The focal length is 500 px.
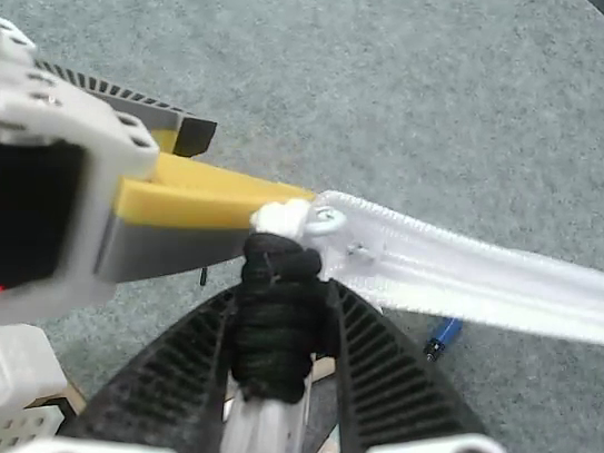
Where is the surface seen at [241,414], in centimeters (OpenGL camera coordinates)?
(-1.3, -4.2, -11.3)

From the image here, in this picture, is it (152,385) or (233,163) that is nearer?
(152,385)

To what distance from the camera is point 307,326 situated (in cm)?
12.0

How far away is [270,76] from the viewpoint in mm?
382

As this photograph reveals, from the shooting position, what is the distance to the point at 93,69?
0.37 meters

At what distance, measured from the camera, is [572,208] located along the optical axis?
0.37 metres

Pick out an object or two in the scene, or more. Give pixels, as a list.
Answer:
- zipper (409, 253)
- pouch (487, 284)

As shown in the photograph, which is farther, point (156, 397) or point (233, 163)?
point (233, 163)

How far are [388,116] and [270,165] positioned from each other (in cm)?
9.8

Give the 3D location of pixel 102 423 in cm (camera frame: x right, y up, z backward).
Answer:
(-3.2, -3.2, -8.3)

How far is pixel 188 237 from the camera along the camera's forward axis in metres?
0.12

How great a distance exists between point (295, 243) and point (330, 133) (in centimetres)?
25.5

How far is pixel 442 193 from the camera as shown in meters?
0.36

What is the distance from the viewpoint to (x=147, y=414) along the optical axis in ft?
0.28

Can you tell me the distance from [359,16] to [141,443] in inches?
15.31

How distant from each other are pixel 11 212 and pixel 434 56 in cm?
36.7

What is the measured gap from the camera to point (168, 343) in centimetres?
10.3
